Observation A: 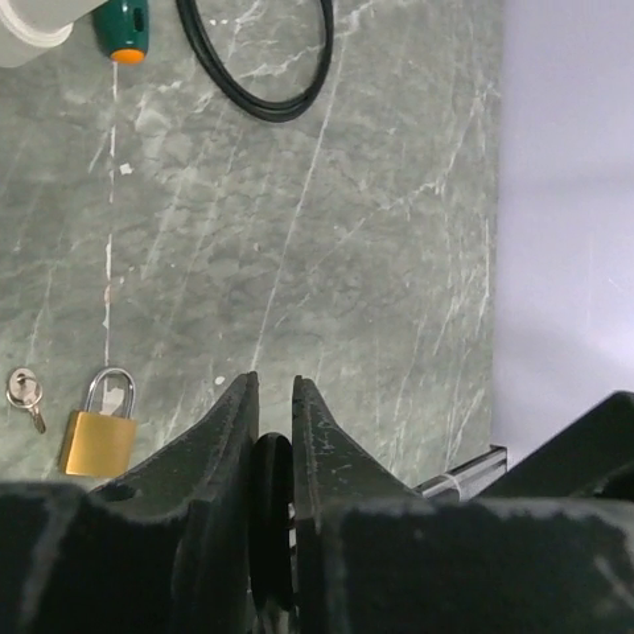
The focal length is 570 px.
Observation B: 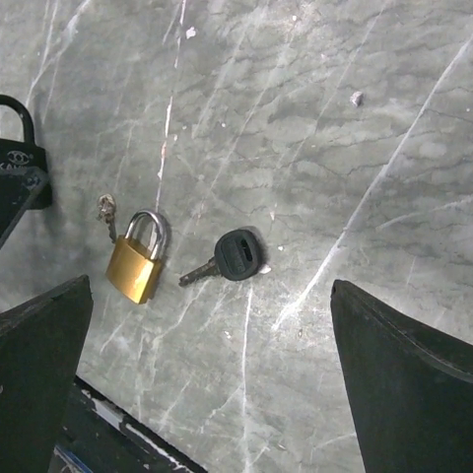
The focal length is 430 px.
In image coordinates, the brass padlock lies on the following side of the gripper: left.
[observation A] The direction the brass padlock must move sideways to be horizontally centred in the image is right.
